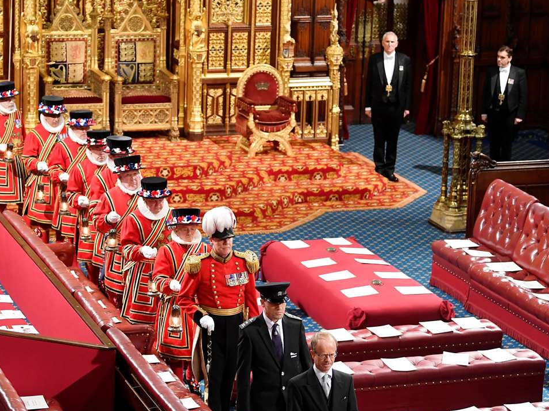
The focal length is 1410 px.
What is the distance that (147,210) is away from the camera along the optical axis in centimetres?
996

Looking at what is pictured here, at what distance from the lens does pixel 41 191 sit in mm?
12285

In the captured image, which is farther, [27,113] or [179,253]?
[27,113]

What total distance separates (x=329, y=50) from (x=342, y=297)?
652cm

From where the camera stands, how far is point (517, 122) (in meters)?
15.3

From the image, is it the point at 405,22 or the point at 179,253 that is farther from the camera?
the point at 405,22

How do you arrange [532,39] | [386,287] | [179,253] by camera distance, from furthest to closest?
1. [532,39]
2. [386,287]
3. [179,253]

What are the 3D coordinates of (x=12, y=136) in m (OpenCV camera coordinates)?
(-2.40, -0.64, 12.83)

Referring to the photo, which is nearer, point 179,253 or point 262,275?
point 179,253

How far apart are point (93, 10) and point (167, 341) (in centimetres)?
777

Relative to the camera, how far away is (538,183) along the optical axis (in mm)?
13546

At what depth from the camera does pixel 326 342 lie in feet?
24.3

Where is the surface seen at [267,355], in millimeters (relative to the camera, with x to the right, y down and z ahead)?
(-42, 869, 8181)

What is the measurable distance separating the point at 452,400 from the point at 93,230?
328 centimetres

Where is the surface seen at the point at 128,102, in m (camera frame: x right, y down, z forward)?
(-1.68, -1.18, 16.13)

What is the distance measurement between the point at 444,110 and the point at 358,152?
157cm

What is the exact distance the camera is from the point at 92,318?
900 centimetres

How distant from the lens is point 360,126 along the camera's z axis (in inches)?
732

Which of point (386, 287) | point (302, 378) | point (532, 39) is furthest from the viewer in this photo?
point (532, 39)

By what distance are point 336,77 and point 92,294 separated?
24.6 ft

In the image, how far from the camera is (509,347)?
1123cm

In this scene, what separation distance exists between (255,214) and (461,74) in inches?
97.1

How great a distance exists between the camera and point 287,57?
16.7 metres
